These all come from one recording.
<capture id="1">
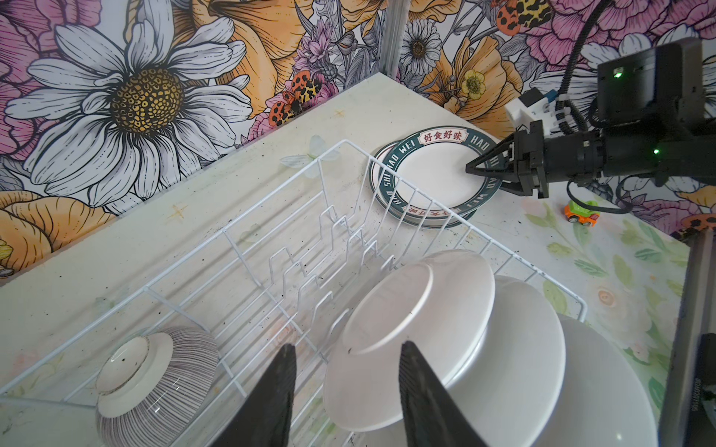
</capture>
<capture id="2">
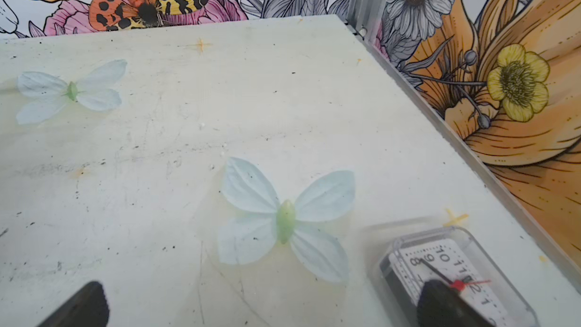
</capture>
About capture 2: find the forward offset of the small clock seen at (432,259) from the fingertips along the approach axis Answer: 67 mm
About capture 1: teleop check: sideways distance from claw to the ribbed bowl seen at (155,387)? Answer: left by 176 mm
